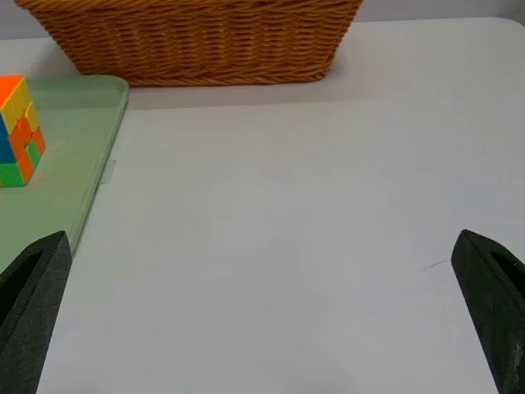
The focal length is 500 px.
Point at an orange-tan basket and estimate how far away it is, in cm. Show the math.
Position in the image: (159, 35)
Edges: (52, 36), (342, 36)
Size in pixels = 342 − 52 = 290 px
Physical size ≈ 24.1 cm
Distance = focal length × physical size / size in pixels = 500 × 24.1 / 290 = 41.6 cm
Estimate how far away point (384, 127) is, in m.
0.379
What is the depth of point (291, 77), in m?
0.448
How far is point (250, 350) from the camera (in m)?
0.229
